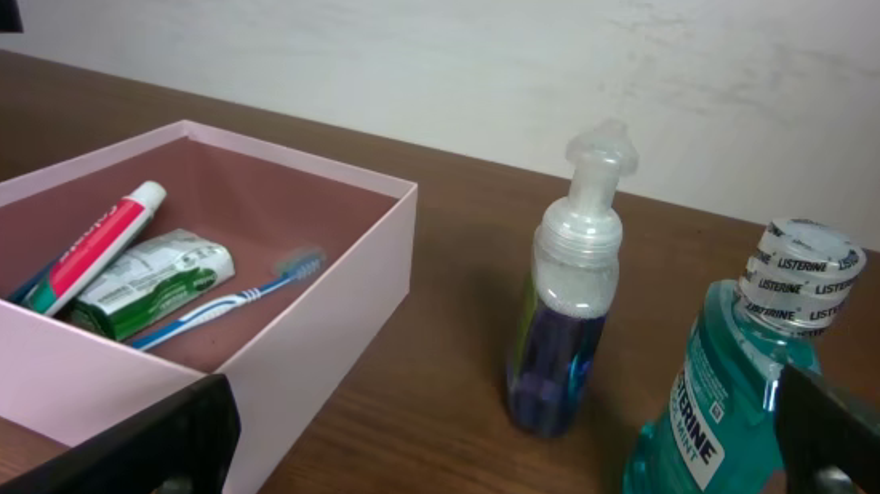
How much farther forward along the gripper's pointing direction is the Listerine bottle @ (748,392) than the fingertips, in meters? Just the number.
0.065
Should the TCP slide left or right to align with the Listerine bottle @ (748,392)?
right
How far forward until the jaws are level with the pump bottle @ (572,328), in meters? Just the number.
0.138
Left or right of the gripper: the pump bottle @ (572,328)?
right
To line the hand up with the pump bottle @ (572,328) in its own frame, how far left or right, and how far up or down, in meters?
right by 0.041 and down by 0.087
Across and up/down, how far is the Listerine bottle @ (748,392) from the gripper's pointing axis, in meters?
right by 0.090 and down by 0.059
